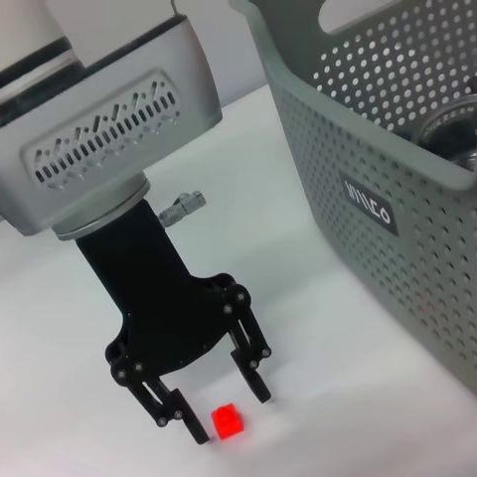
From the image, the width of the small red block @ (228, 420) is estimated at 18 millimeters.
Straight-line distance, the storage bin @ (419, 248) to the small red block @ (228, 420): 157 millimeters.
